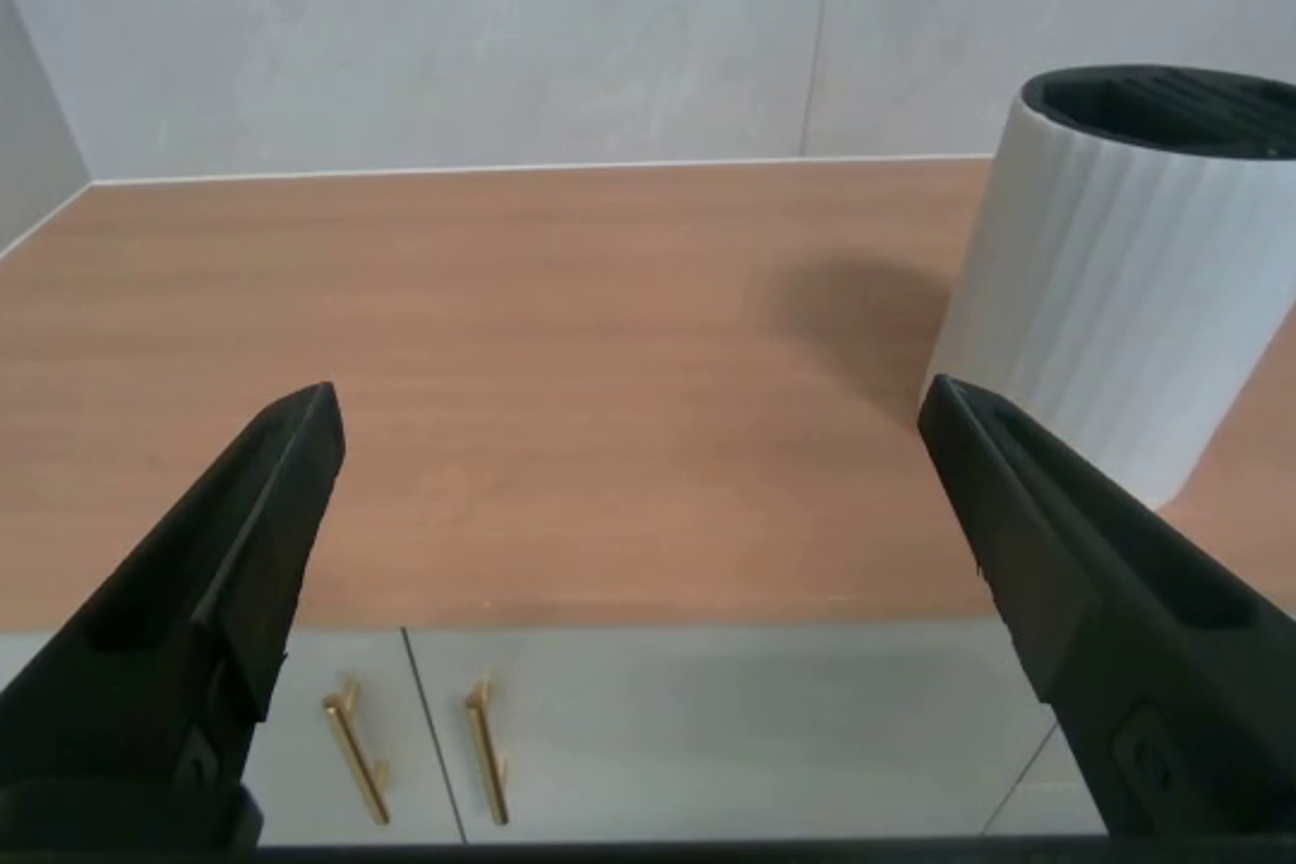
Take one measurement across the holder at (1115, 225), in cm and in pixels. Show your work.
True span ~ 14.9 cm
Opposite edges: (996, 155), (1279, 322)
Apparent span = sqrt((1279 - 996)**2 + (322 - 155)**2) = 329 px
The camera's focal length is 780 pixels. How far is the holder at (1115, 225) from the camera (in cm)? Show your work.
Depth = focal length * true span / apparent span = 780 * 14.9 / 329 = 35.3 cm
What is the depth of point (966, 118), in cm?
79.9
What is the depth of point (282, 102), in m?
0.772
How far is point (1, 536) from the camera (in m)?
0.426
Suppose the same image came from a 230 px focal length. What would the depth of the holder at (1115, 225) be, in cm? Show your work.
Depth = focal length * true span / apparent span = 230 * 14.9 / 329 = 10.4 cm
